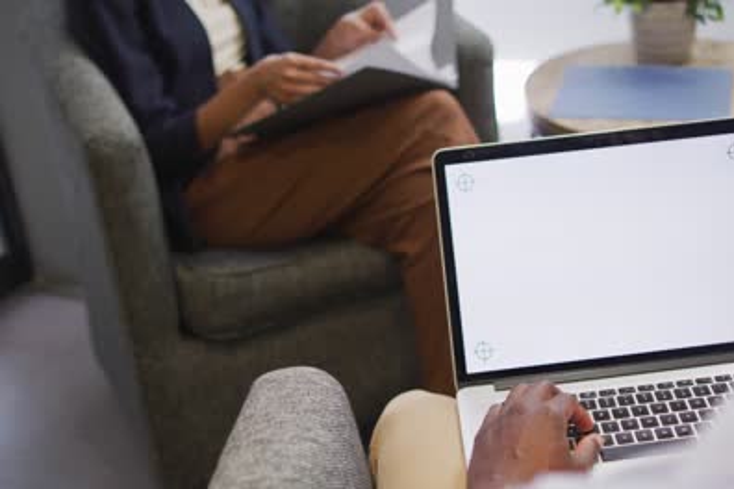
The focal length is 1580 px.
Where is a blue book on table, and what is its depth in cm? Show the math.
Pixel: (644, 93)
Opposite edges: (558, 93), (731, 91)
Size in the image = √((731 − 558)² + (93 − 91)²) = 173 px
True size ≈ 27.6 cm
Distance = focal length × true size / size in the image = 1580 × 27.6 / 173 = 252.1 cm
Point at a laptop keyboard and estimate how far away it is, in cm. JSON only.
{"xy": [657, 413], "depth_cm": 179.2}
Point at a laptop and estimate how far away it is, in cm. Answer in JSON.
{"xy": [616, 275], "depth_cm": 185.7}
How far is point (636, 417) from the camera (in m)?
1.787
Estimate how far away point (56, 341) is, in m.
2.955
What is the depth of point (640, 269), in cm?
185.2
